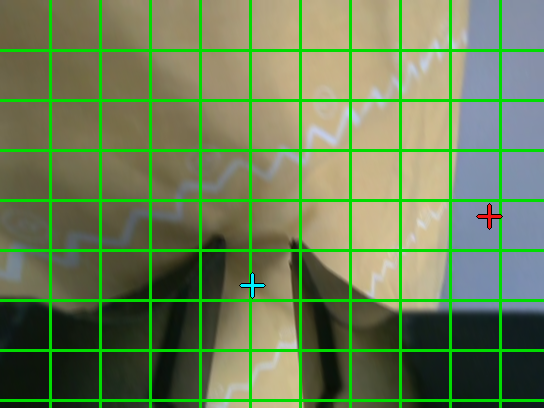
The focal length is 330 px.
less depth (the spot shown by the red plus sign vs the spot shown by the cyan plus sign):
the spot shown by the cyan plus sign
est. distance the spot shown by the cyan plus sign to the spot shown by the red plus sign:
21.7 inches
